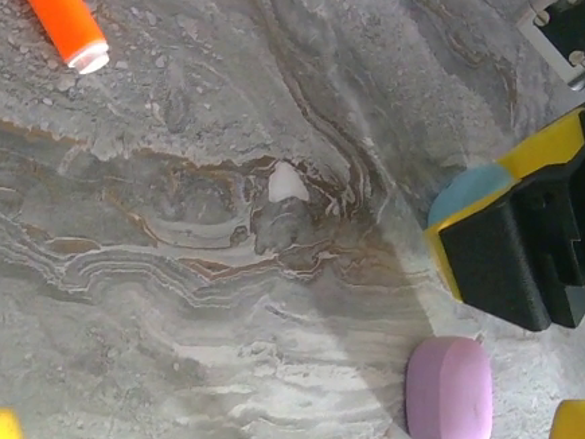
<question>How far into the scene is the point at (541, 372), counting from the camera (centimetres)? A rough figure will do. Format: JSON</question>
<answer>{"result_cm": 33}</answer>
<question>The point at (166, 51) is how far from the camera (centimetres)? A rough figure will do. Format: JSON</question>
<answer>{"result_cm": 21}</answer>
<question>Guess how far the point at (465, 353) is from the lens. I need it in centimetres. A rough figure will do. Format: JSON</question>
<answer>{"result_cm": 25}</answer>
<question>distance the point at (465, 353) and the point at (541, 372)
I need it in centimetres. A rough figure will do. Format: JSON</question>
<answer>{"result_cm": 12}</answer>
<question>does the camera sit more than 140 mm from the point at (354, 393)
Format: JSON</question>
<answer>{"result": true}</answer>
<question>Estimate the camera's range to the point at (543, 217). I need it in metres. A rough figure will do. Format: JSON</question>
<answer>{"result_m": 0.20}</answer>
